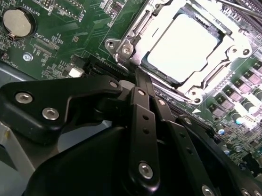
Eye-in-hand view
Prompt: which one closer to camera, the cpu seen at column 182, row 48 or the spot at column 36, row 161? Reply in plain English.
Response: In this photo, of the cpu seen at column 182, row 48 and the spot at column 36, row 161, the one closer to the camera is the spot at column 36, row 161.

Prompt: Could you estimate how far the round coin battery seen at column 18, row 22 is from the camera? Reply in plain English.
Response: The depth of the round coin battery seen at column 18, row 22 is 5.2 inches.

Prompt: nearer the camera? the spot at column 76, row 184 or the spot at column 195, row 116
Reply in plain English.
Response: Out of the spot at column 76, row 184 and the spot at column 195, row 116, closest to the camera is the spot at column 76, row 184.

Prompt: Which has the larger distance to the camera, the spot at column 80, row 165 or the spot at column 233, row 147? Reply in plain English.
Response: Of the two, the spot at column 80, row 165 and the spot at column 233, row 147, the farther is the spot at column 233, row 147.

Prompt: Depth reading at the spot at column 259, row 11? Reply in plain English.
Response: The z-distance from the camera to the spot at column 259, row 11 is 5.3 inches.

